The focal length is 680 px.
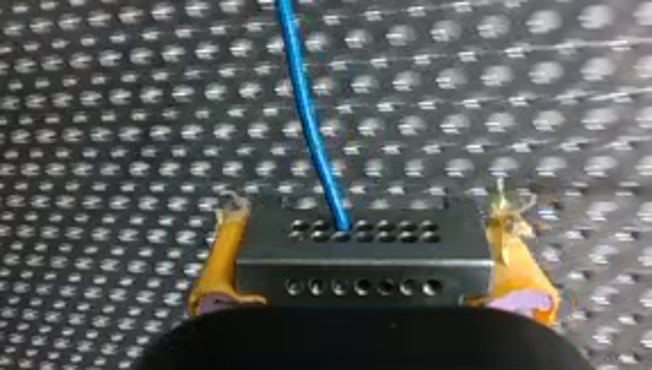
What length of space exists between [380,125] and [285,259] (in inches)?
8.12

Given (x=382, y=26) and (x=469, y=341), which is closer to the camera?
(x=469, y=341)

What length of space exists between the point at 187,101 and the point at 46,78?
0.092 meters

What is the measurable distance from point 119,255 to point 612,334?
0.275m

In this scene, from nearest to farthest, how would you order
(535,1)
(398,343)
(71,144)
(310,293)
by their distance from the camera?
1. (398,343)
2. (310,293)
3. (535,1)
4. (71,144)

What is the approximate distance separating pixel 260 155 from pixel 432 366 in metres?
0.273

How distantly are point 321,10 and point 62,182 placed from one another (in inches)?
7.80

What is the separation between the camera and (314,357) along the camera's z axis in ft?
0.260

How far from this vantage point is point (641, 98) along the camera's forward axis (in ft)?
0.865

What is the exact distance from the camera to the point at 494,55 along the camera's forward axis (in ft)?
0.924

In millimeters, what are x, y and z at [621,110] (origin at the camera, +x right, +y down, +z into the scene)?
(118, -30, 268)

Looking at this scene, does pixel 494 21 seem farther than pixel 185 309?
No

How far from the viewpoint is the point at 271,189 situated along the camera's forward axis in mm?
349

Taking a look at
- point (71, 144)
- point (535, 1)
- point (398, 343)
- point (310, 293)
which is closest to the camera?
point (398, 343)

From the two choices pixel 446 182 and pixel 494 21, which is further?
pixel 446 182

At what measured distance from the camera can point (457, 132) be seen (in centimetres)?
29.9

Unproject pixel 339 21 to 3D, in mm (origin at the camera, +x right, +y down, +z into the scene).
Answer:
(6, -73, 304)

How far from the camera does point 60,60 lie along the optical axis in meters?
0.378

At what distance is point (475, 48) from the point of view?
0.284 m

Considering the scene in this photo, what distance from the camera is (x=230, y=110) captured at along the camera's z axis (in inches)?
13.47

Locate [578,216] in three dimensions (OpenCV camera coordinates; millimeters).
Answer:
(109, 14, 289)

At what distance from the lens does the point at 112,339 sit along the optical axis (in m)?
0.439

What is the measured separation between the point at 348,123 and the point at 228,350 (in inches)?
9.57
